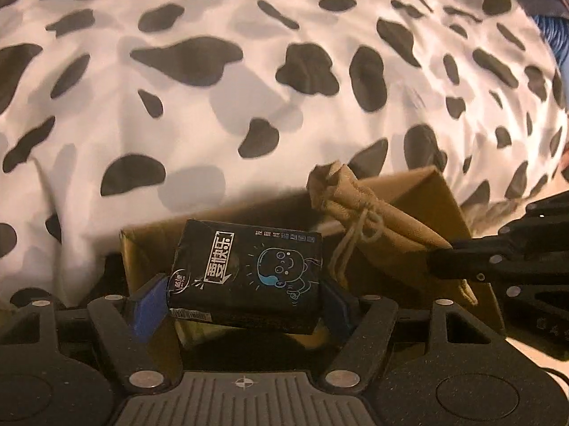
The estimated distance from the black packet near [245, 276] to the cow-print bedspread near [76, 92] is 21.1 cm.
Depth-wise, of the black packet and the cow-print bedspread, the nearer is the black packet.
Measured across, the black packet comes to 6.5 cm.
